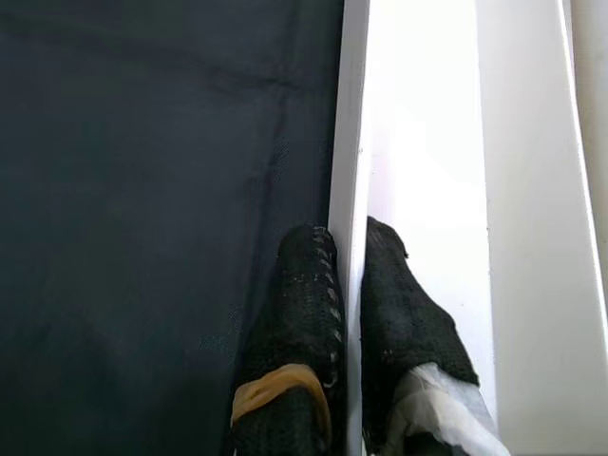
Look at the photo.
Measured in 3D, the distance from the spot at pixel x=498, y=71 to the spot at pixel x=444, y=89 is 0.028m.
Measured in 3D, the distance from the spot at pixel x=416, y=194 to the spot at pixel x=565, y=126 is 0.064m.
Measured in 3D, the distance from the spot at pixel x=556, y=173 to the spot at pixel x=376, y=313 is 0.132m.
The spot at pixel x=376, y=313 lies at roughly 0.065m from the camera.
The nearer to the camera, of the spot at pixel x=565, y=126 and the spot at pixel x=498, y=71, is the spot at pixel x=565, y=126.
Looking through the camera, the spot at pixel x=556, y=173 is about 0.156m away.
